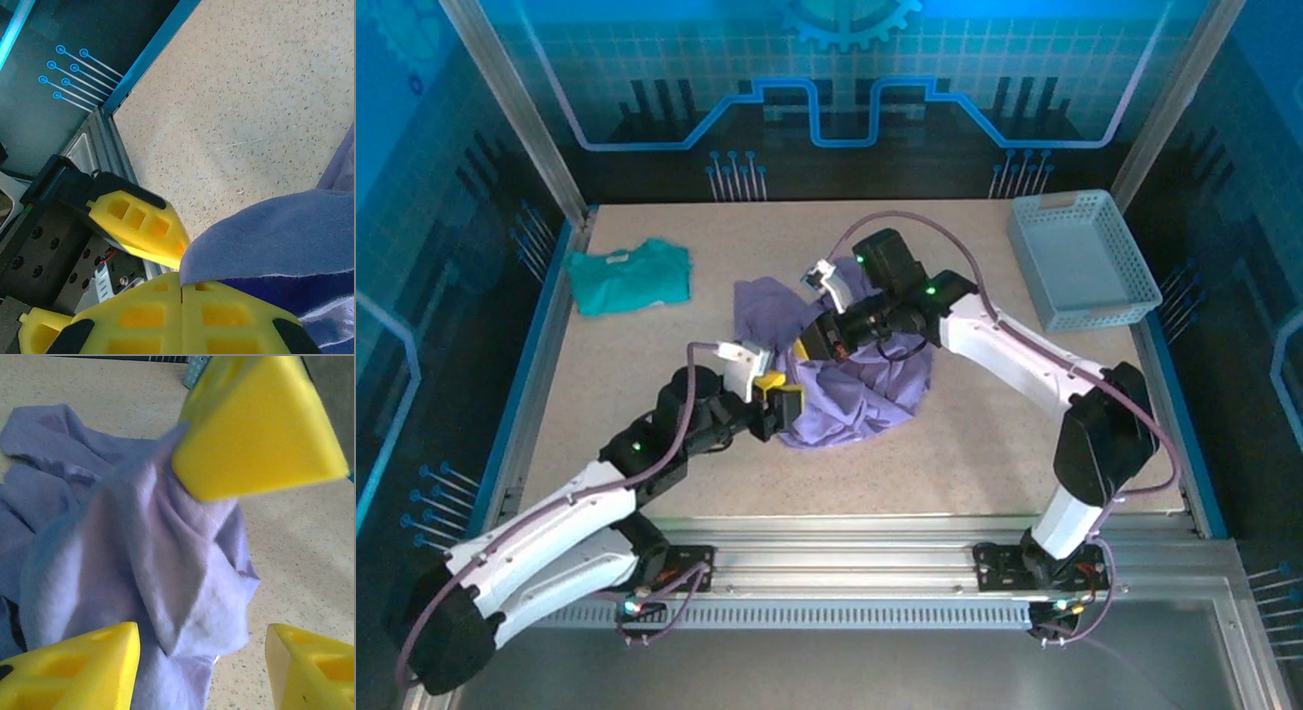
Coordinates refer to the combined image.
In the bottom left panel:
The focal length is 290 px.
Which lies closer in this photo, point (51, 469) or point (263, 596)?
point (51, 469)

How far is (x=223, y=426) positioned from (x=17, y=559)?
0.231 meters

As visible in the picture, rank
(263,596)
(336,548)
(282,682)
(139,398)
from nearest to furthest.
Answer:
(282,682) < (263,596) < (336,548) < (139,398)

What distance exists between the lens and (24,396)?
43.7 centimetres

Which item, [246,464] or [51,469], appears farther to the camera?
[51,469]

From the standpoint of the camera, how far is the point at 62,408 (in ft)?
1.310

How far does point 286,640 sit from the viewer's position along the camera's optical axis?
0.074 metres

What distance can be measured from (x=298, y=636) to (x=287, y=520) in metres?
0.399

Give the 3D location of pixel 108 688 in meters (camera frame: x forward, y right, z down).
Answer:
(0.067, -0.016, 0.036)

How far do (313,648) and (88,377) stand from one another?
0.587 meters

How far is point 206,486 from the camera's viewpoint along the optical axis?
0.076 metres

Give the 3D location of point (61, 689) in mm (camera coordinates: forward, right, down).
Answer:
(60, -24, 32)

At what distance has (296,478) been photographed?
0.213ft

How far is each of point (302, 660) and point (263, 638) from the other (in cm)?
26.3

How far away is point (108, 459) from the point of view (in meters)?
0.379

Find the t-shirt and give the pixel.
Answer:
[146, 555]

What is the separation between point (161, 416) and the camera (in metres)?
0.524

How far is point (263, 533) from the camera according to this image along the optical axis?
1.350ft
